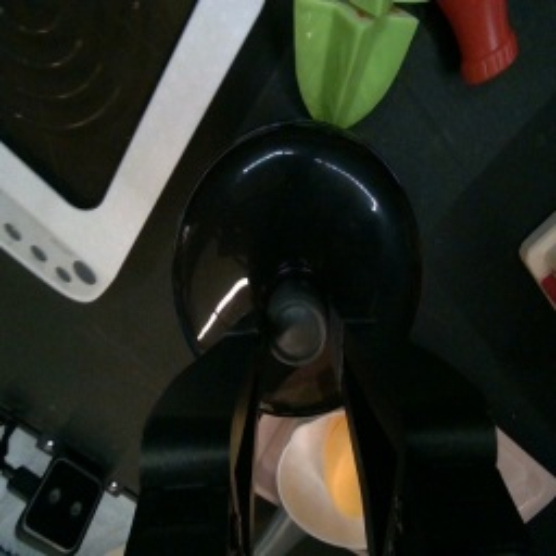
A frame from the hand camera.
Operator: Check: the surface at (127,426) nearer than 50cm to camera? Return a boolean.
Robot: true
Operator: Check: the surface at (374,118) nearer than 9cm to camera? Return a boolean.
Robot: false
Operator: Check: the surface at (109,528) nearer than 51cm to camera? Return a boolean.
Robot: true
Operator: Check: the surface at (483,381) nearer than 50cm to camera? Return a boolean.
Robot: true
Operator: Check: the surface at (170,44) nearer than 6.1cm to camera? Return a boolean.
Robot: false
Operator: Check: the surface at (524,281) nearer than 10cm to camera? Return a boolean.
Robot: false
